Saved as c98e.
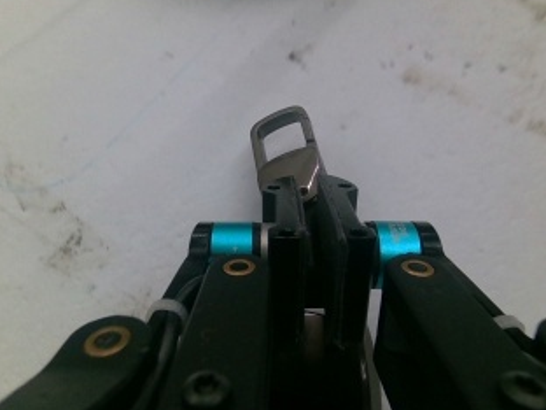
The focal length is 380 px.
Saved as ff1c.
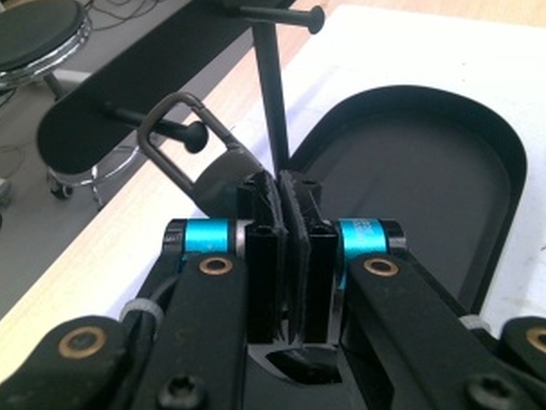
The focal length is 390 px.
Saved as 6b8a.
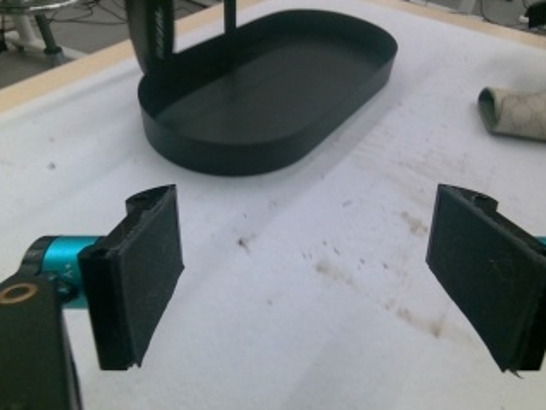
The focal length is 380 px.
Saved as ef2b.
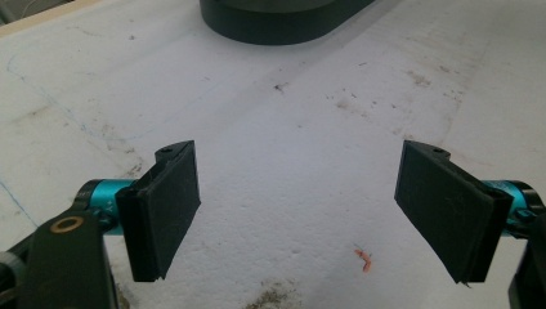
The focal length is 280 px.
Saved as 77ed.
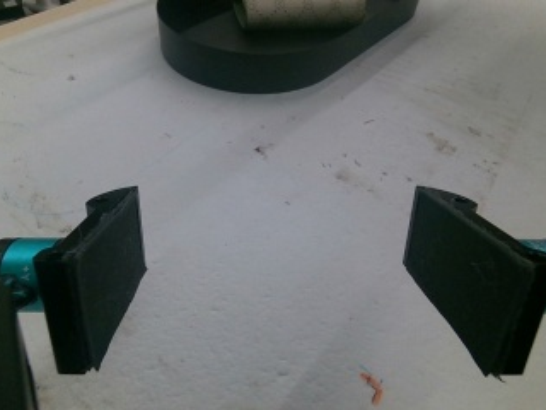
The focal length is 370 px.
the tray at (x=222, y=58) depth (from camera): 247mm.
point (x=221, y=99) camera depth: 260mm.
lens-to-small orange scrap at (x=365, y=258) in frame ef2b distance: 140mm.
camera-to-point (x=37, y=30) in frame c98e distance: 193mm.
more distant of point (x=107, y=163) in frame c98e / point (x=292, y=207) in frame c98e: Point (x=107, y=163) in frame c98e.
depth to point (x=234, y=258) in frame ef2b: 139mm.
